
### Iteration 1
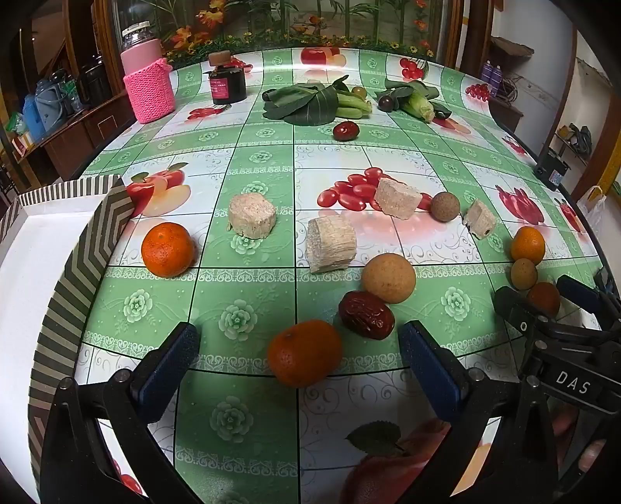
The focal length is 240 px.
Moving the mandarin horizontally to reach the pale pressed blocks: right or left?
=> Right
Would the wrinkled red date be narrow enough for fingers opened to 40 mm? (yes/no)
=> Yes
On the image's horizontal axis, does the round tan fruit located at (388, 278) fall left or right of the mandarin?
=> Right

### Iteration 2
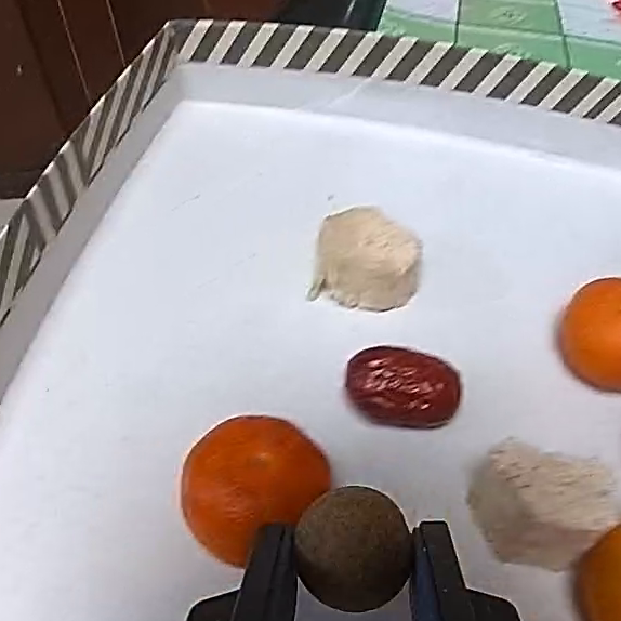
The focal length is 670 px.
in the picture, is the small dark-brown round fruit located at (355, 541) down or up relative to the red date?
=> Down
